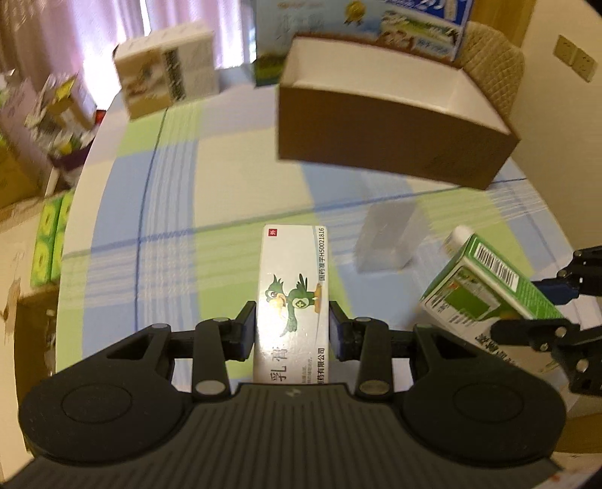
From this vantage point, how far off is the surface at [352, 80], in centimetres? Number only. 49.5
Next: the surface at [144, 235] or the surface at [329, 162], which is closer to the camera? surface at [144, 235]
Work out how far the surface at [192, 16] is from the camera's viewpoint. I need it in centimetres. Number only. 98.8
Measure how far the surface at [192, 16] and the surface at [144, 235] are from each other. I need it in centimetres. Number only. 132.0
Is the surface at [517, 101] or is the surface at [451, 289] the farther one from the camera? surface at [517, 101]
